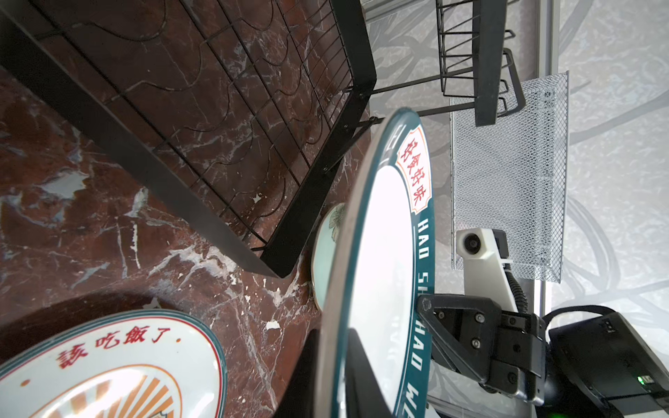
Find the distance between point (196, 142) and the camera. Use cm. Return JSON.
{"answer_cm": 22.3}
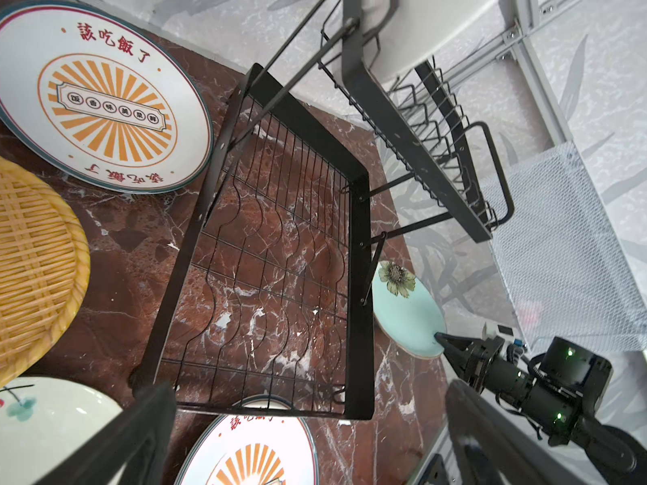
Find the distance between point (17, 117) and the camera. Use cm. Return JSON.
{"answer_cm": 21.5}
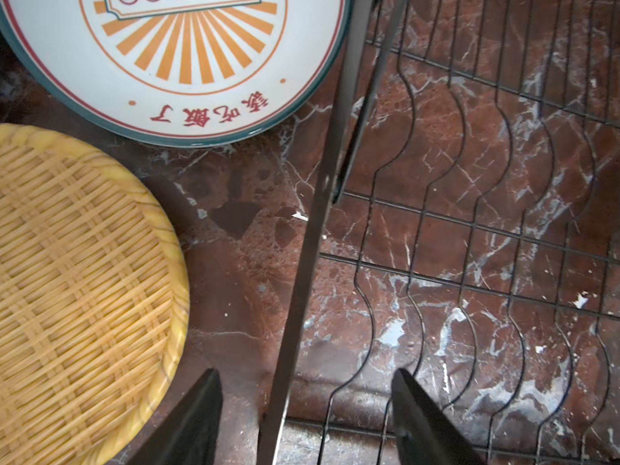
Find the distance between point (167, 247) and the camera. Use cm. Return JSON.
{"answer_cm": 15.6}
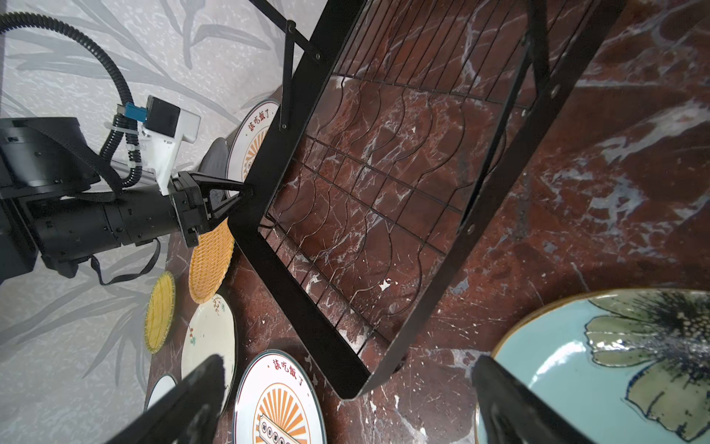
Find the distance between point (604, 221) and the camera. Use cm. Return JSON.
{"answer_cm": 17.3}
